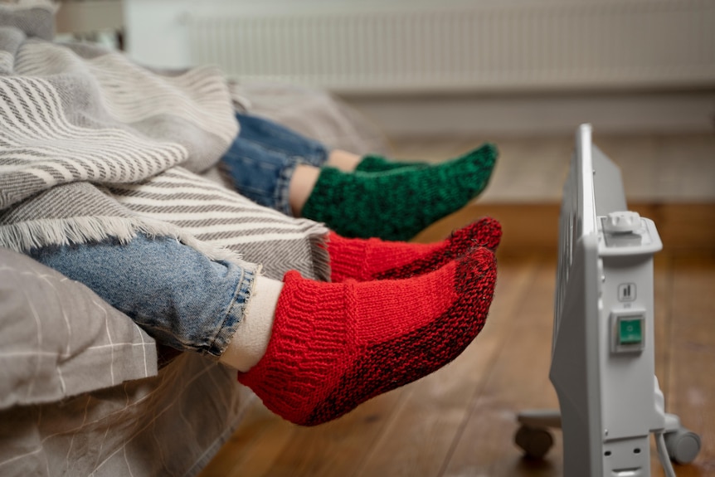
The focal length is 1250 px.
Operator: distance from camera to the red knitted sock @ 367,338, in cm?
Robot: 114.4
Operator: distance from camera to the green knitted sock @ 397,197, in cm?
Robot: 143.4
Operator: distance from camera to the denim cuff @ 233,313, in cm?
Robot: 112.4
Operator: distance from camera to the white sock cuff @ 254,326, in cm?
Robot: 113.9
